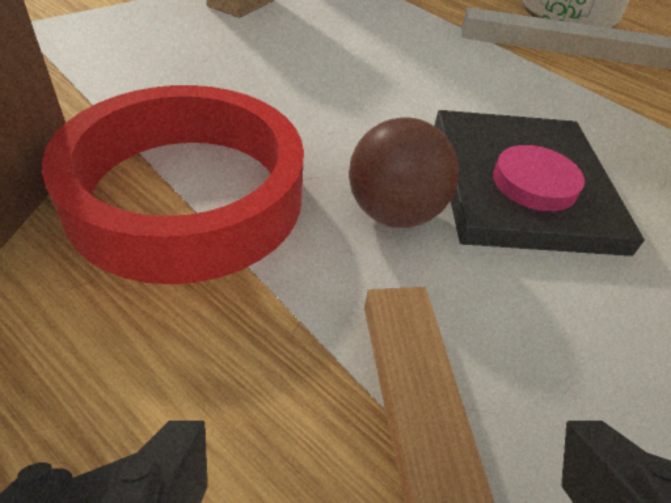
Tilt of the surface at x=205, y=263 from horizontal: 90 degrees
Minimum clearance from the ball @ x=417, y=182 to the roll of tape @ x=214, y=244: 1.8 centimetres
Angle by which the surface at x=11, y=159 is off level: 90 degrees
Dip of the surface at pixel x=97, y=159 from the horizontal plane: 90 degrees
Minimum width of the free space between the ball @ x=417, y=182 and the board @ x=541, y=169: 0.7 centimetres
